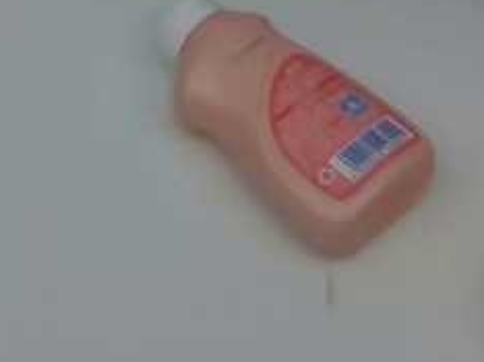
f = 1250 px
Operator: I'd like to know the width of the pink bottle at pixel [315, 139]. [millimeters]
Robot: 47 millimeters
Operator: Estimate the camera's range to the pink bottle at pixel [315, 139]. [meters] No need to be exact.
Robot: 0.41 meters
